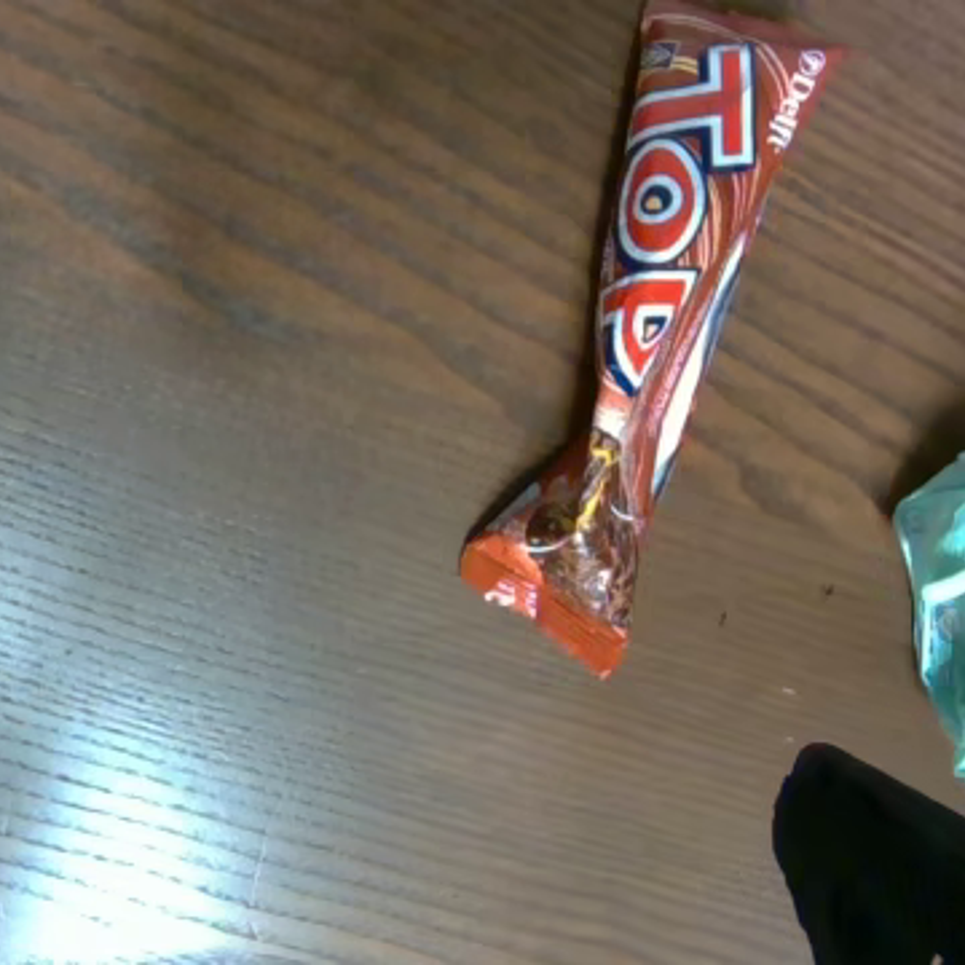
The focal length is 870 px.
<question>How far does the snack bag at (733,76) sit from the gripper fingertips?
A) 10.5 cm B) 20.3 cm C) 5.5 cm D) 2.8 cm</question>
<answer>B</answer>
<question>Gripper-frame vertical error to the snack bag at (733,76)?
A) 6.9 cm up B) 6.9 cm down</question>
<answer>A</answer>
